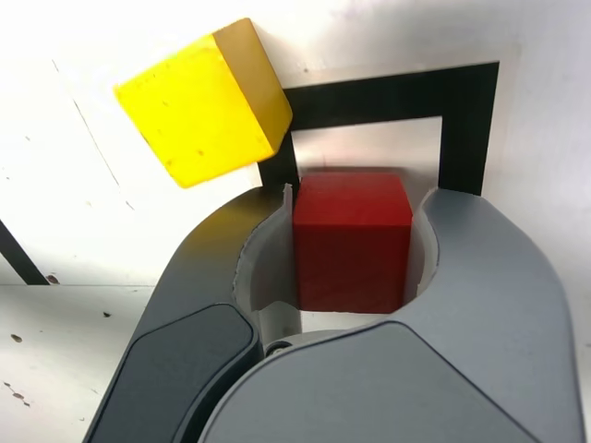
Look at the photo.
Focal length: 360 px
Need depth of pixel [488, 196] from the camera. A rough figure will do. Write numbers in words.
one hundred fifty-seven millimetres
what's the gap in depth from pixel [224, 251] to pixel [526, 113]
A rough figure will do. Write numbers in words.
forty-four millimetres
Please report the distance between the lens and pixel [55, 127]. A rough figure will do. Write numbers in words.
one hundred seventy-three millimetres
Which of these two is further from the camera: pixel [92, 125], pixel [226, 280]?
pixel [92, 125]
